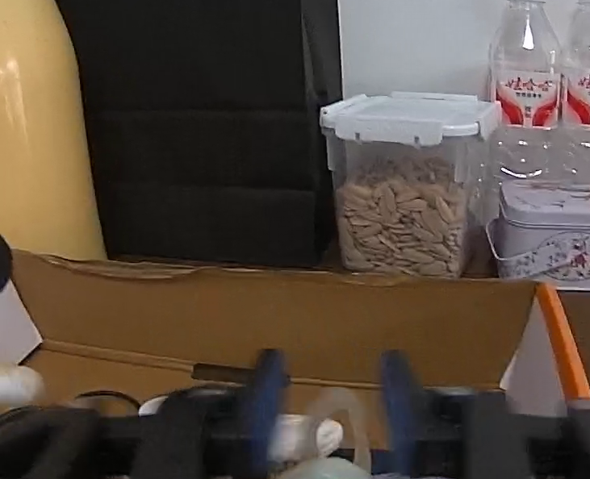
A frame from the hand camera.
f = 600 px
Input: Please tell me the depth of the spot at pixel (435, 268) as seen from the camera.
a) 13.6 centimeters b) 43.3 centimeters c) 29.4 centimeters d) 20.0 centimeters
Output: b
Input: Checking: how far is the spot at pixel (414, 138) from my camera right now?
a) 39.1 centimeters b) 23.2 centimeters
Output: a
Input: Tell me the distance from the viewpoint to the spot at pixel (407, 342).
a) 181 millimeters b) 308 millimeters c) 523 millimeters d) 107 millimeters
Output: b
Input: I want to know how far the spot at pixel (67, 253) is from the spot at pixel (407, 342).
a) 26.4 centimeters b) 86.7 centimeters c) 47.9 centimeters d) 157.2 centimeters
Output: a
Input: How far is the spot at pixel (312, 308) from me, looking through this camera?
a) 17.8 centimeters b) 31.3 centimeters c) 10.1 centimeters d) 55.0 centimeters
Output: b
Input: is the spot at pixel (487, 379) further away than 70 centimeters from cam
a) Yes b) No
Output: b
